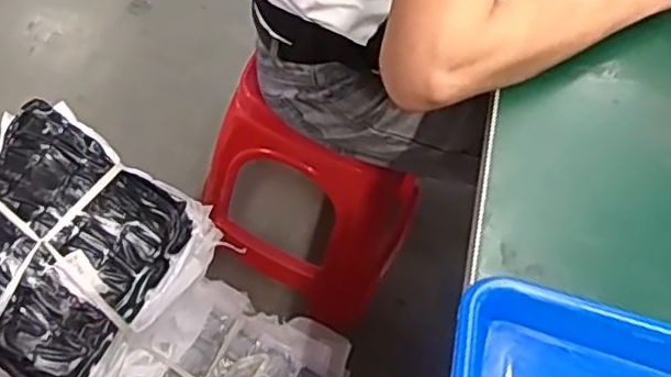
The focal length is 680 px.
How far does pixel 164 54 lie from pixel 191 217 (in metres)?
0.84

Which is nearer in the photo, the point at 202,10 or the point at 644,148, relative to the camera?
the point at 644,148

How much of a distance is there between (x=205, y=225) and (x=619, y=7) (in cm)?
49.5

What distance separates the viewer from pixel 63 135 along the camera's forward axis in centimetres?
80.7

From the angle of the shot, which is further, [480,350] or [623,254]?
[623,254]

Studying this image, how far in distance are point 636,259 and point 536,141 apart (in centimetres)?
11.4

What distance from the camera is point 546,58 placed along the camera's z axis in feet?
1.91

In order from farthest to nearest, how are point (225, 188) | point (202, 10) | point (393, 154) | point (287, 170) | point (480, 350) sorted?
point (202, 10), point (287, 170), point (225, 188), point (393, 154), point (480, 350)

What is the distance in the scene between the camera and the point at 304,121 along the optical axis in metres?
0.86

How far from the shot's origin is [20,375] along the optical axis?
0.70 m

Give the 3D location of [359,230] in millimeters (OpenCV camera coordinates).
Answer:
(26, 57, 1015)

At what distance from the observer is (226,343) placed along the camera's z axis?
0.93m

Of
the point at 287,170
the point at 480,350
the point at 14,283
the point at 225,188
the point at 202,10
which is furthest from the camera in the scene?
the point at 202,10

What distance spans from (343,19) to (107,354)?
0.46 m

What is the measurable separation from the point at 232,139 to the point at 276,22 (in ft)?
0.96

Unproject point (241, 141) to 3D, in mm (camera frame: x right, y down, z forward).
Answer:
(-146, -71, 1033)

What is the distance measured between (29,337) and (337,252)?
47.6 centimetres

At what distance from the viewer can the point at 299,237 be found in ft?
4.18

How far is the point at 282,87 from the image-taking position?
840 millimetres

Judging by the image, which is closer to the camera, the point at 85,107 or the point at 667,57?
the point at 667,57

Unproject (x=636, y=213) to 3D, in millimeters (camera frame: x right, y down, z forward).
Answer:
(220, 15, 596)

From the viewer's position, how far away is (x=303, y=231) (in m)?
1.29

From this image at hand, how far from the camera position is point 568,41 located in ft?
1.90
